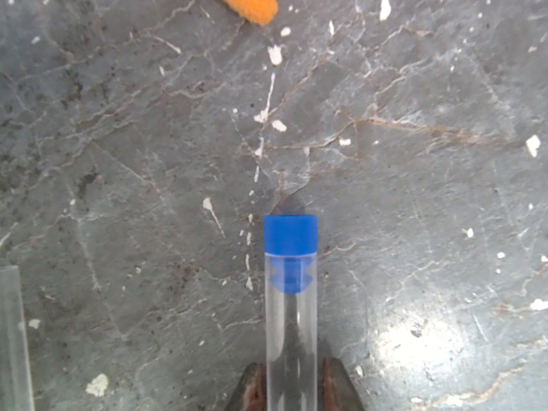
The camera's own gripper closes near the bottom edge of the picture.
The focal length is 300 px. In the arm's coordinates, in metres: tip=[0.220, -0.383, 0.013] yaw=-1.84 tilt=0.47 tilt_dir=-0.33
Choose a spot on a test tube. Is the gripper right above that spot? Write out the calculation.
Test tube: at (294, 332)
Going straight down, the gripper lands at: (293, 381)
Offset right in the picture ≈ 0.000 m
Offset up in the picture ≈ 0.016 m
Picture right, in the arm's axes = (cos(yaw), sin(yaw)) = (cos(-1.84), sin(-1.84)) = (-0.266, -0.964)
Picture up, in the arm's axes = (-sin(yaw), cos(yaw)) = (0.964, -0.266)
Move = offset right × picture right + offset up × picture up = 0.000 × (-0.266, -0.964) + 0.016 × (0.964, -0.266) = (0.015, -0.004) m
New position = tip + move = (0.220, -0.383) + (0.015, -0.004) = (0.235, -0.387) m
Length of the move = √(0.015² + (-0.004)²) = 0.016 m
Lined up (within 0.02 m)? 0.016 < 0.02, so yes
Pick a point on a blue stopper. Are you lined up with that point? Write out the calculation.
Blue stopper: at (300, 244)
Going straight down, the gripper lands at: (293, 381)
Offset right in the picture ≈ 0.002 m
Offset up in the picture ≈ 0.041 m
Picture right, in the arm's axes = (cos(yaw), sin(yaw)) = (cos(-1.84), sin(-1.84)) = (-0.266, -0.964)
Picture up, in the arm's axes = (-sin(yaw), cos(yaw)) = (0.964, -0.266)
Move = offset right × picture right + offset up × picture up = 0.002 × (-0.266, -0.964) + 0.041 × (0.964, -0.266) = (0.039, -0.013) m
New position = tip + move = (0.220, -0.383) + (0.039, -0.013) = (0.259, -0.396) m
Length of the move = √(0.039² + (-0.013)²) = 0.041 m
Lined up (within 0.02 m)? 0.041 ≥ 0.02, so no
